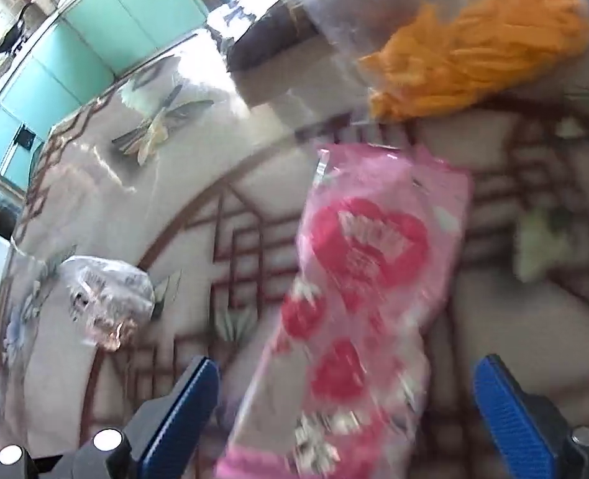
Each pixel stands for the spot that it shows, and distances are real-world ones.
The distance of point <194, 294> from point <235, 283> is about 2.8 cm.
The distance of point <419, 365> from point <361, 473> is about 4.4 cm.
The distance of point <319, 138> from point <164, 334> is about 14.8 cm.
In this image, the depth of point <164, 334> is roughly 21.1 cm.
